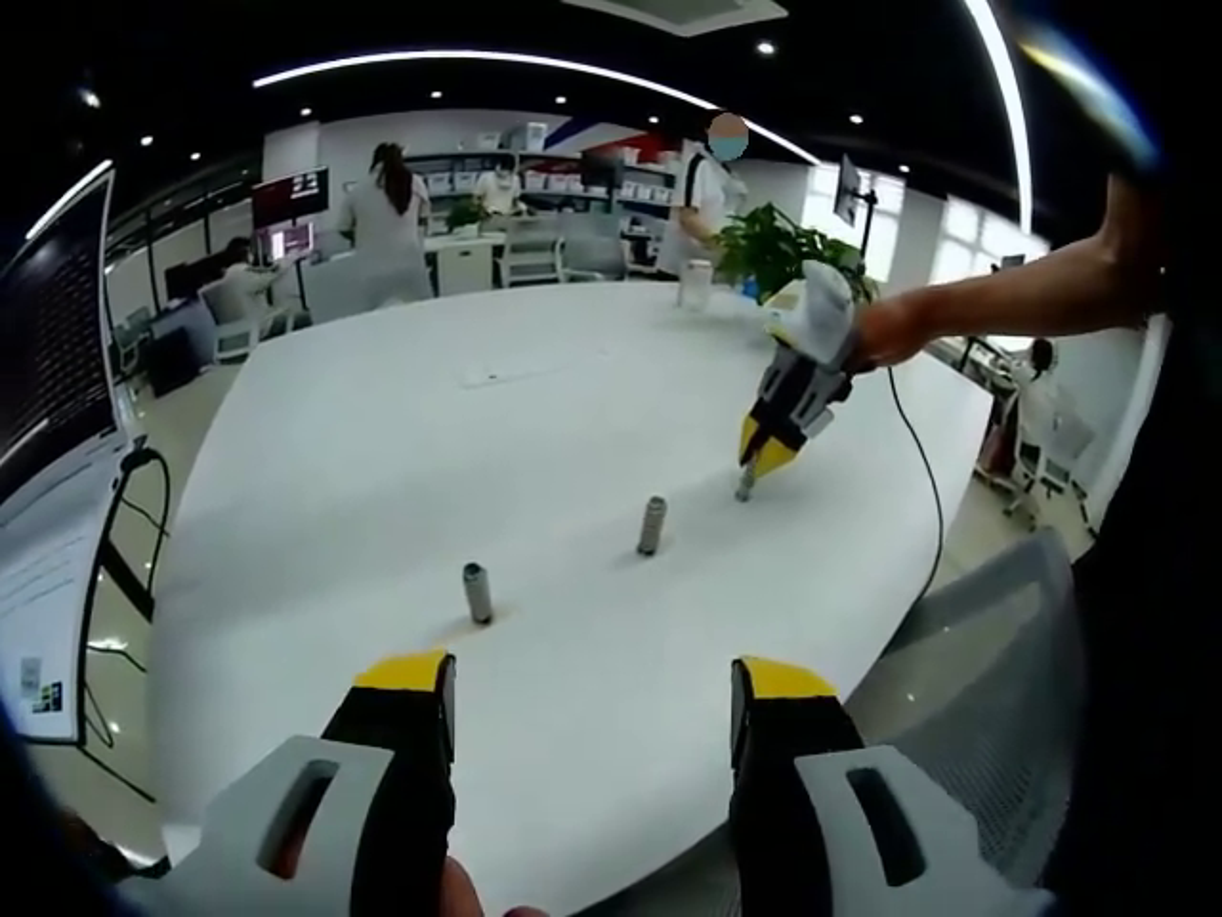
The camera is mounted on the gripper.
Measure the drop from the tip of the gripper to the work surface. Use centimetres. 14.0
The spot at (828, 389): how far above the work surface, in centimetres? 14.4
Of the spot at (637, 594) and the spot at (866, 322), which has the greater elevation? spot at (866, 322)
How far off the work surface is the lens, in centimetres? 25.6
